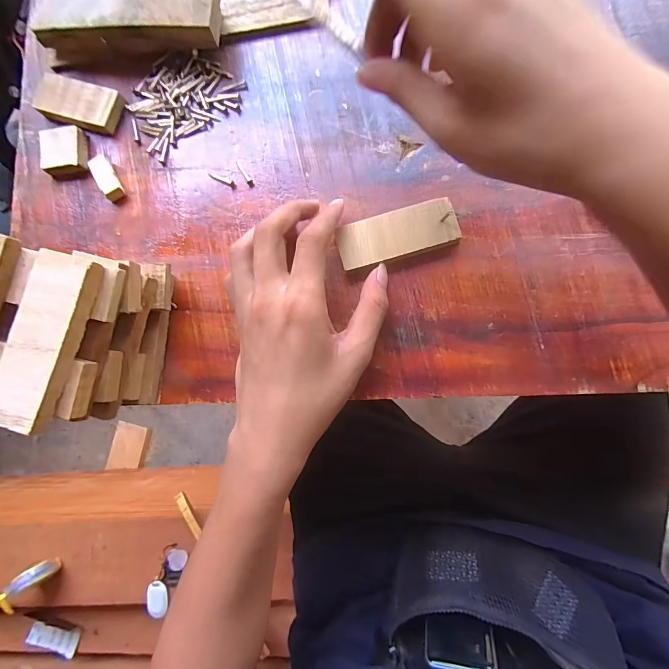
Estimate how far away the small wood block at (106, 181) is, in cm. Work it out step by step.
Endpoints: (94, 157), (118, 202)
Physical size ≈ 4.1 cm
Size in pixels = √((118 − 94)² + (202 − 157)²) = 51 px
Focal length ≈ 370 px
Depth = focal length × physical size / size in pixels = 370 × 4.1 / 51 = 29.7 cm
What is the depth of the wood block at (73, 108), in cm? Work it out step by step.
Endpoints: (35, 91), (121, 116)
Physical size ≈ 7.4 cm
Size in pixels = √((121 − 35)² + (116 − 91)²) = 90 px
Depth = focal length × physical size / size in pixels = 370 × 7.4 / 90 = 30.4 cm
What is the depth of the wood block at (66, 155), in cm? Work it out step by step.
Endpoints: (63, 125), (63, 179)
Physical size ≈ 4.3 cm
Size in pixels = 179 − 125 = 54 px
Depth = focal length × physical size / size in pixels = 370 × 4.3 / 54 = 29.5 cm
